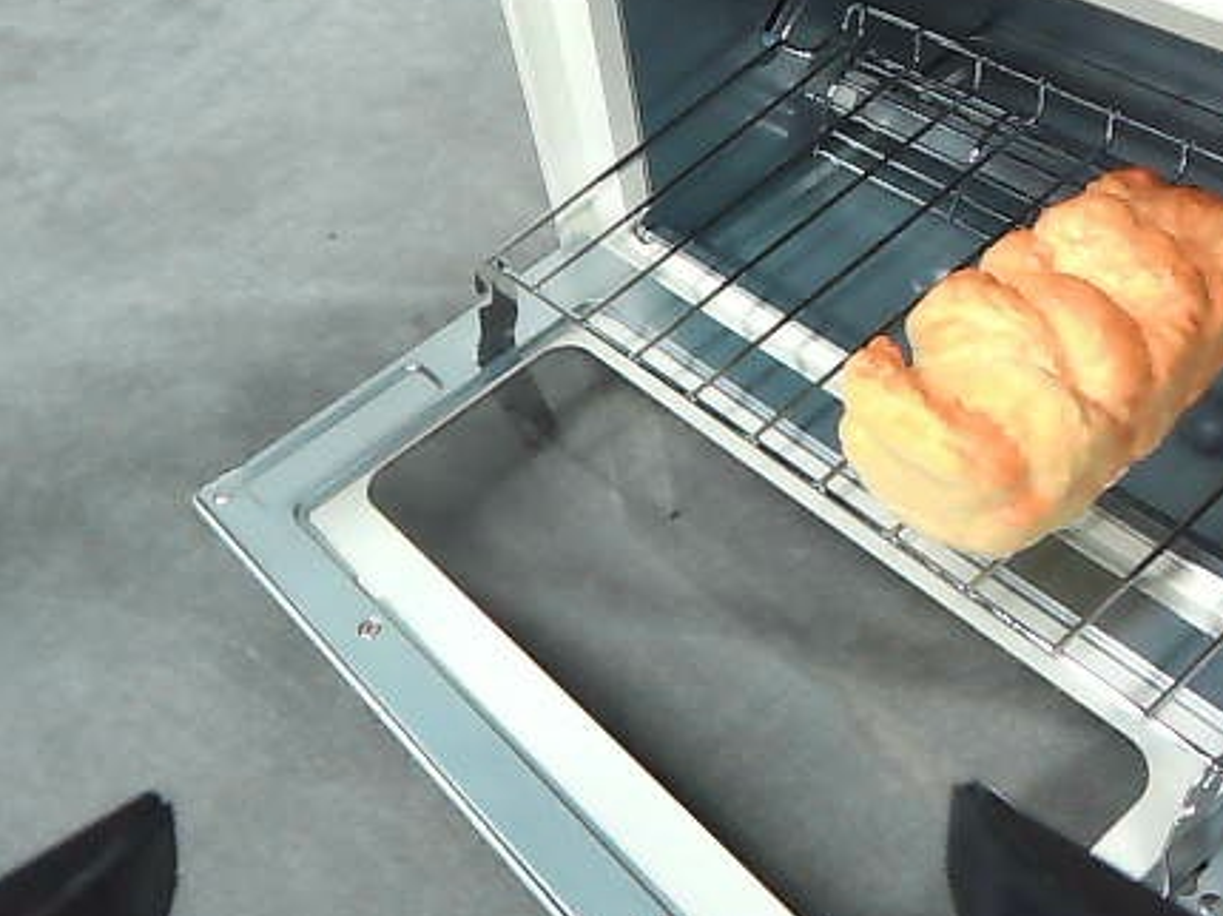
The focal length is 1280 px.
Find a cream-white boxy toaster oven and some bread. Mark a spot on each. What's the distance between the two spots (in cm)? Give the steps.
Cream-white boxy toaster oven: at (584, 541), depth ≈ 42.5 cm
Bread: at (1059, 354), depth ≈ 27.3 cm
Difference in the image plane ≈ 10.7 cm
Depth difference = 42.5 − 27.3 = 15.2 cm
Straight-line distance = √(difference in the image plane² + depth difference²) = √(10.7² + 15.2²) = 18.6 cm
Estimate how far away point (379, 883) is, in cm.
36.4
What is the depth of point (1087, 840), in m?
0.334
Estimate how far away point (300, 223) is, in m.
0.562
